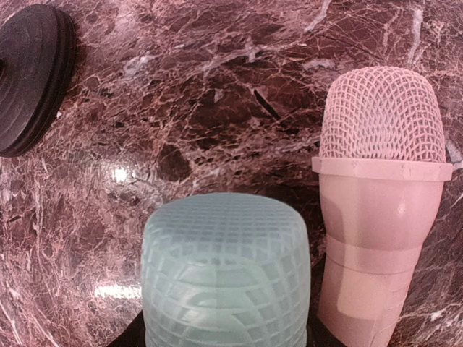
Prompt: If the image were flipped left-to-right, on which side of the mint green microphone at pixel (226, 258) would the pink microphone at pixel (381, 166) be, left or right?
Response: left

Prompt: If you edit the photo so the mint green microphone at pixel (226, 258) and the pink microphone at pixel (381, 166) trade places, would the pink microphone at pixel (381, 166) then be on the right or left of the mint green microphone at pixel (226, 258)?
Response: left

